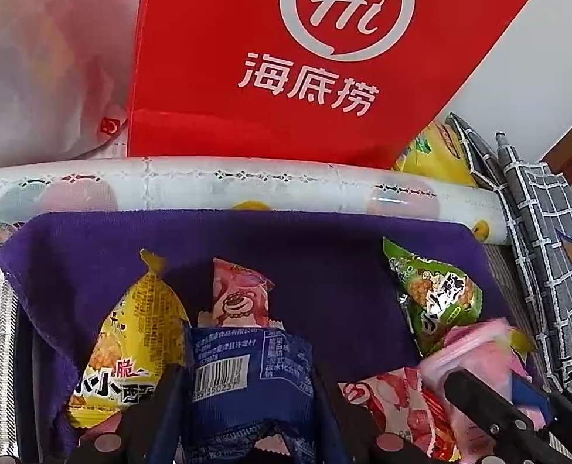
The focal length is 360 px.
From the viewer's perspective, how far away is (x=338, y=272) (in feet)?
0.78

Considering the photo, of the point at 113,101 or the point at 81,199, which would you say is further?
the point at 113,101

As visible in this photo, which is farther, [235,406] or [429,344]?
[429,344]

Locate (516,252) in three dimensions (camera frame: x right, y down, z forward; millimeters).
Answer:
(253, 13, 337)

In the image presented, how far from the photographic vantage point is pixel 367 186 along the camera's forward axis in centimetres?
24.9

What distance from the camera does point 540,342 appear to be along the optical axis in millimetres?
300

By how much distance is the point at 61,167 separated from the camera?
164 millimetres

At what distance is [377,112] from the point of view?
248mm

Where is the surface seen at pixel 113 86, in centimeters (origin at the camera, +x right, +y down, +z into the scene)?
(-13.7, -12.6, 25.7)

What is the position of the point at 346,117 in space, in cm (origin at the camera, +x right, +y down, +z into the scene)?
(4.4, -8.3, 24.8)

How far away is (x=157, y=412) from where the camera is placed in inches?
3.13

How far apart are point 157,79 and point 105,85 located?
0.08 meters

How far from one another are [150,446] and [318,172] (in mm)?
196

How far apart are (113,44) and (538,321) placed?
47.9 centimetres

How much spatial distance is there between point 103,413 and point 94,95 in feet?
0.69

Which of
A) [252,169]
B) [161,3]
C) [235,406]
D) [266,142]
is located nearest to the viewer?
[235,406]

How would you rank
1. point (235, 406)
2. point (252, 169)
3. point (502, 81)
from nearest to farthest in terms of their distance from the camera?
point (235, 406), point (252, 169), point (502, 81)

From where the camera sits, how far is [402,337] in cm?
23.0

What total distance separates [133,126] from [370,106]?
162 millimetres

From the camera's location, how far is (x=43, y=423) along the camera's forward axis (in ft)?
0.36

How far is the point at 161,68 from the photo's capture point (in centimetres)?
18.8

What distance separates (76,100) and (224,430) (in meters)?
0.21
